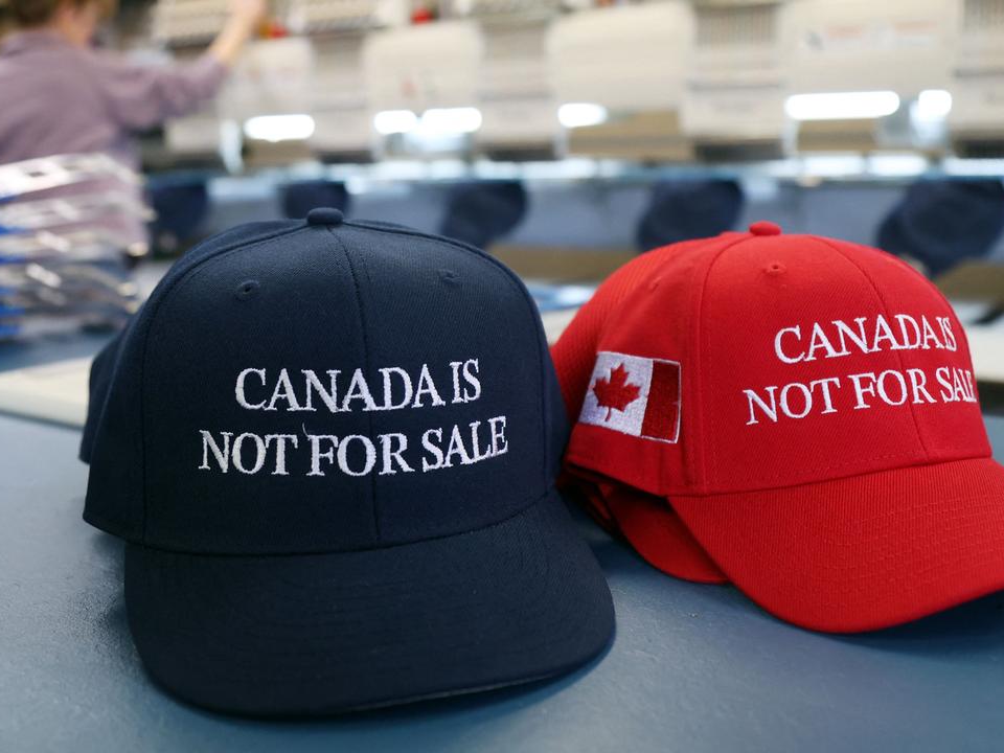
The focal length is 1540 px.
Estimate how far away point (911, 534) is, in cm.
56.8
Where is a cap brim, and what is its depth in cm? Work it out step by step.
Location: (370, 618)
Opposite edges: (137, 638), (611, 598)
Span in pixels = sqrt((611 - 137)^2 + (638 - 598)^2) = 476 px
Physical span ≈ 16.4 cm
Distance = focal length * physical span / span in pixels = 1540 * 16.4 / 476 = 53.1 cm
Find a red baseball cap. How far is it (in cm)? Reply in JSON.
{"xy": [802, 432], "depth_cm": 60.0}
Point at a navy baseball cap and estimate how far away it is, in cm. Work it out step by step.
Location: (338, 475)
Opposite edges: (165, 277), (527, 680)
Span in pixels = sqrt((527 - 165)^2 + (680 - 277)^2) = 542 px
Physical span ≈ 19.7 cm
Distance = focal length * physical span / span in pixels = 1540 * 19.7 / 542 = 56.0 cm
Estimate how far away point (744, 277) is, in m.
0.63
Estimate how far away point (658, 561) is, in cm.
61.7
